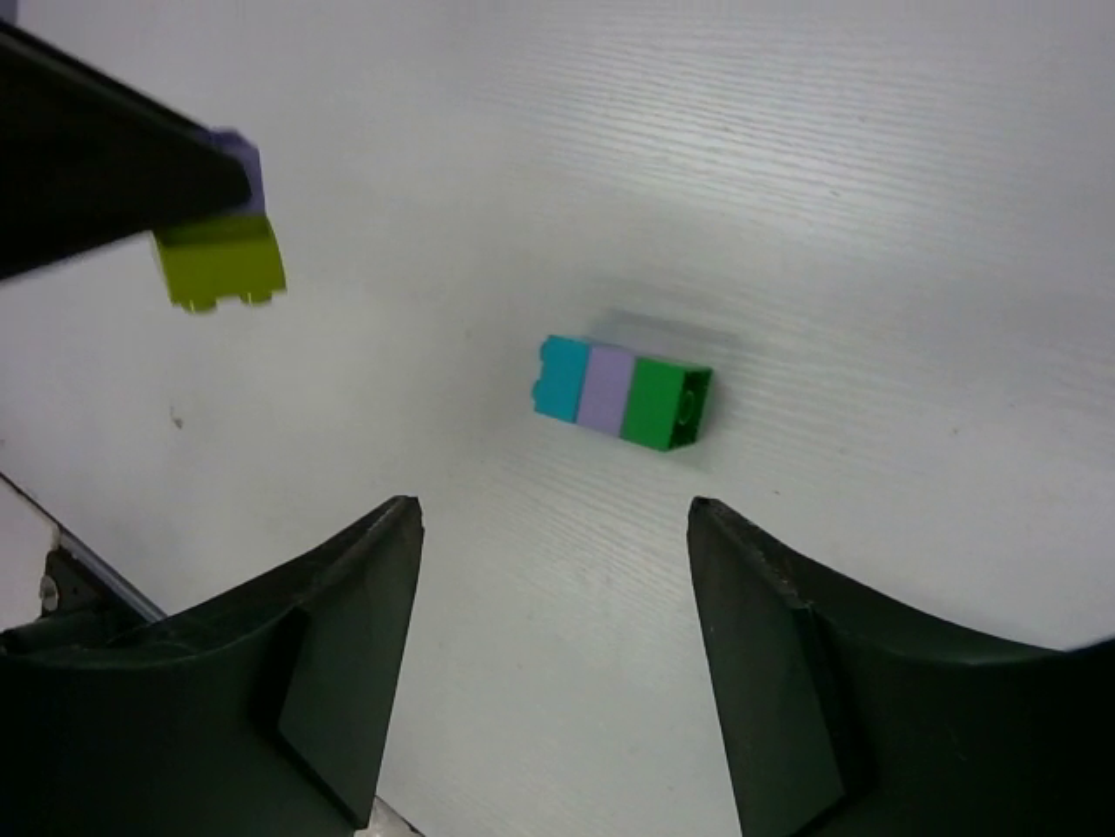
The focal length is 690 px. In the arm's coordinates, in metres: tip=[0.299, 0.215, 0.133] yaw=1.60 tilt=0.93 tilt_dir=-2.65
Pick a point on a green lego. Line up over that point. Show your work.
Green lego: at (668, 396)
Spot straight below the gripper: (732, 452)
Error right in the picture ≈ -0.014 m
Error up in the picture ≈ 0.022 m
Picture right, in the arm's axes = (cos(yaw), sin(yaw)) = (cos(1.60), sin(1.60)) = (-0.029, 1.000)
Picture up, in the arm's axes = (-sin(yaw), cos(yaw)) = (-1.000, -0.029)
Move = error right × picture right + error up × picture up = -0.014 × (-0.029, 1.000) + 0.022 × (-1.000, -0.029) = (-0.022, -0.015) m
New position = tip + move = (0.299, 0.215) + (-0.022, -0.015) = (0.277, 0.200) m
Length of the move = √((-0.022)² + (-0.015)²) = 0.027 m
Lined up to begin with (within 0.02 m)? 0.027 ≥ 0.02, so no
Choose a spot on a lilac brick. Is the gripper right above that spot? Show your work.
Lilac brick: at (610, 370)
Spot straight below the gripper: (732, 452)
Error right in the picture ≈ -0.037 m
Error up in the picture ≈ 0.032 m
Picture right, in the arm's axes = (cos(yaw), sin(yaw)) = (cos(1.60), sin(1.60)) = (-0.029, 1.000)
Picture up, in the arm's axes = (-sin(yaw), cos(yaw)) = (-1.000, -0.029)
Move = error right × picture right + error up × picture up = -0.037 × (-0.029, 1.000) + 0.032 × (-1.000, -0.029) = (-0.031, -0.038) m
New position = tip + move = (0.299, 0.215) + (-0.031, -0.038) = (0.268, 0.177) m
Length of the move = √((-0.031)² + (-0.038)²) = 0.049 m
Lined up (within 0.02 m)? 0.049 ≥ 0.02, so no
